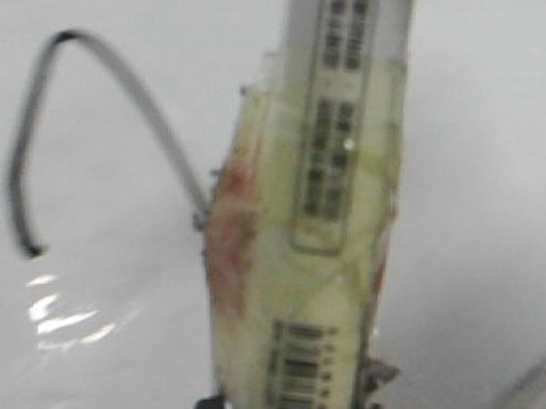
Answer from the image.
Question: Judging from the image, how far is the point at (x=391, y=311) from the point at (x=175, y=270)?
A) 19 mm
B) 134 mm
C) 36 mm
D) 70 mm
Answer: D

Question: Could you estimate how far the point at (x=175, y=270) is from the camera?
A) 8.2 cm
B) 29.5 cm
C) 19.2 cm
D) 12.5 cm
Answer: C

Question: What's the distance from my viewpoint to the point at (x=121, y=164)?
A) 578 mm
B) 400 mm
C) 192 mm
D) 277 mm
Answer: C

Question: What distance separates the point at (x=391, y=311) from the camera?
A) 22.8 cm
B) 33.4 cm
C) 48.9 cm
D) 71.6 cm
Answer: A

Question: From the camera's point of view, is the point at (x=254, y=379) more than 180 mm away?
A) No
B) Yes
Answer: A

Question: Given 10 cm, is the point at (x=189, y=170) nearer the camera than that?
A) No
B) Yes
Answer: A

